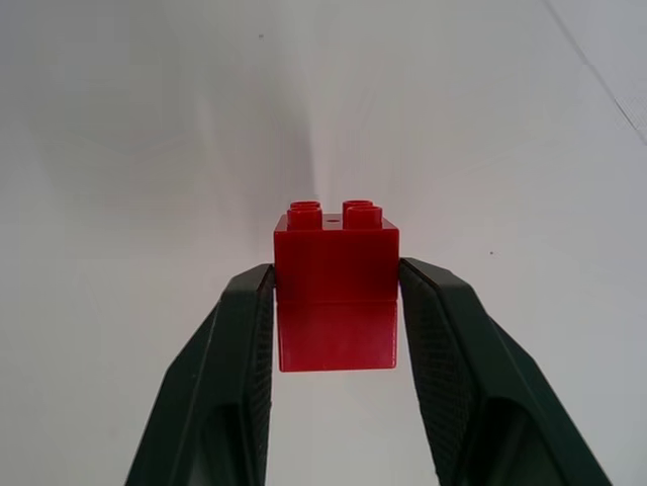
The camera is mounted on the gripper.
the spot at pixel 355,153 vs the spot at pixel 333,263 nearer camera	the spot at pixel 333,263
the red cube at 336,289 observed depth	96 mm
closer one (the spot at pixel 268,350, the spot at pixel 211,135)	the spot at pixel 268,350
range to the spot at pixel 348,320	98 mm
the spot at pixel 355,153 to the red cube at 336,289 dist	78 mm
depth of the spot at pixel 310,138	157 mm
